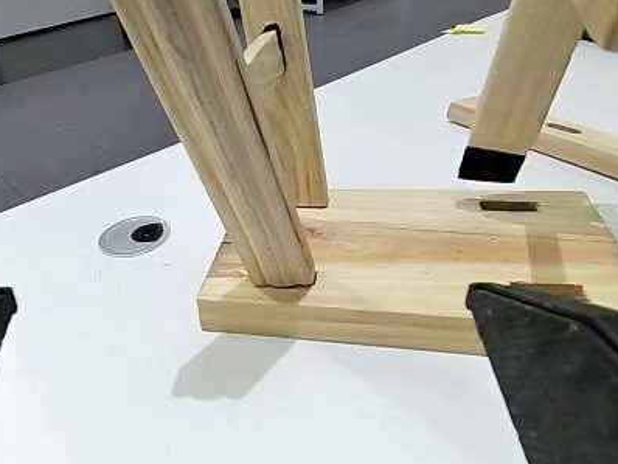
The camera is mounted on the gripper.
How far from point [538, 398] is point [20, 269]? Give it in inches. 14.2
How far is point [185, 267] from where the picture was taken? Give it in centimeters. 32.7
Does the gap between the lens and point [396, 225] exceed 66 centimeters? No
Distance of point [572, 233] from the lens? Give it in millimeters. 295
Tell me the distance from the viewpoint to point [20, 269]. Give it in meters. 0.334
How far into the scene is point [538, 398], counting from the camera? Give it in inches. 3.0
